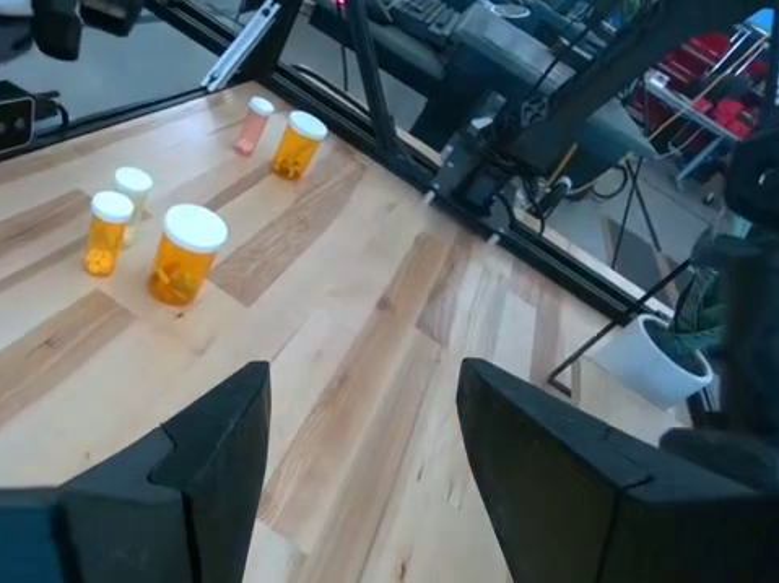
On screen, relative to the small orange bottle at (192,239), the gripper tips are lower.
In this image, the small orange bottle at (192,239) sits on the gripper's left.
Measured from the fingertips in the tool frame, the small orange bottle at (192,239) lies 9.7 cm to the left, 3.6 cm down and 25.4 cm forward.
